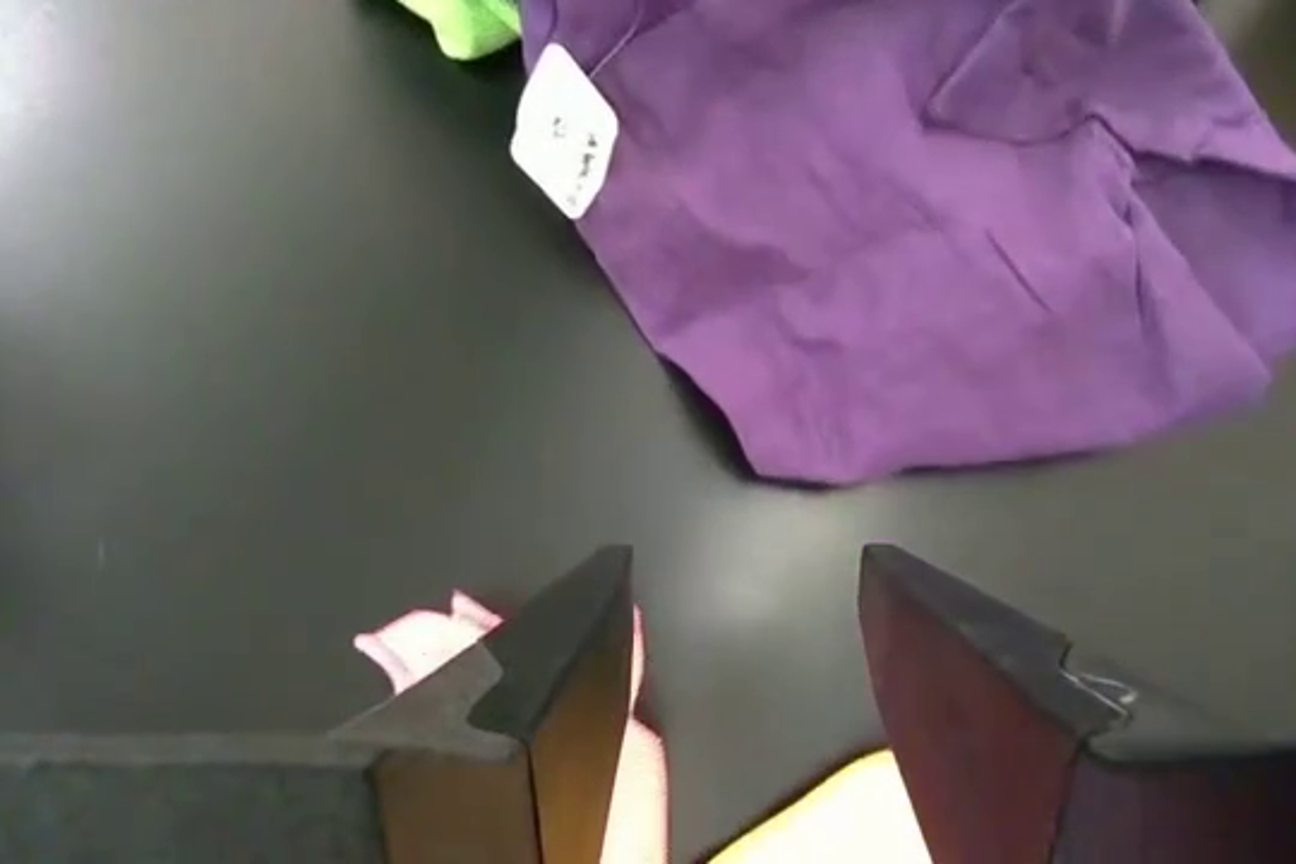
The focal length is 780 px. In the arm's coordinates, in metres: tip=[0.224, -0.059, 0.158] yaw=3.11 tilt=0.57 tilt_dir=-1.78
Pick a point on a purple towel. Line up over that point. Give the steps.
Purple towel: pixel (958, 217)
Going straight down, the gripper lands at: (658, 592)
Gap right in the image ≈ 0.086 m
Gap up in the image ≈ 0.111 m
Image right, in the arm's axes = (cos(yaw), sin(yaw)) = (cos(3.11), sin(3.11)) = (-1.000, 0.032)
Image up, in the arm's axes = (-sin(yaw), cos(yaw)) = (-0.032, -1.000)
Move = gap right × image right + gap up × image up = 0.086 × (-1.000, 0.032) + 0.111 × (-0.032, -1.000) = (-0.090, -0.108) m
New position = tip + move = (0.224, -0.059) + (-0.090, -0.108) = (0.134, -0.167) m
Distance to move = √((-0.090)² + (-0.108)²) = 0.141 m
Lined up before moving (within 0.02 m)? 0.141 ≥ 0.02, so no
